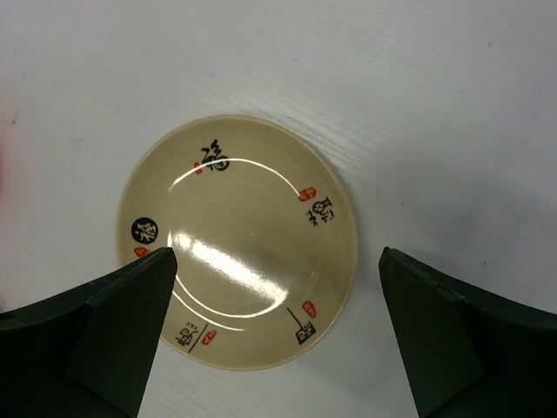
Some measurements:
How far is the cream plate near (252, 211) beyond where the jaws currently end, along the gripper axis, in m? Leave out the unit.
0.05

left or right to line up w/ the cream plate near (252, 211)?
left

